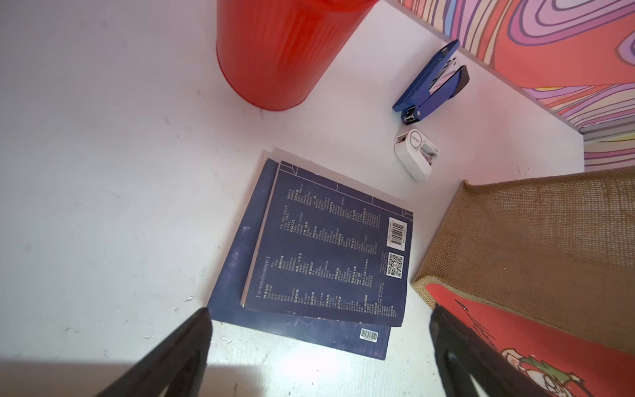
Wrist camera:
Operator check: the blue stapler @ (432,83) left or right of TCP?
Going by the photo, right.

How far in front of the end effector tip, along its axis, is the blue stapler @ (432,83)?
That'd be 290 millimeters.

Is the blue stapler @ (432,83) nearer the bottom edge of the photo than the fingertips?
No.

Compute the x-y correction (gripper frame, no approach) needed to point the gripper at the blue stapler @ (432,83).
It's 164 millimeters to the right and 78 millimeters up.

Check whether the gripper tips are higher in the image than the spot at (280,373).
Yes.

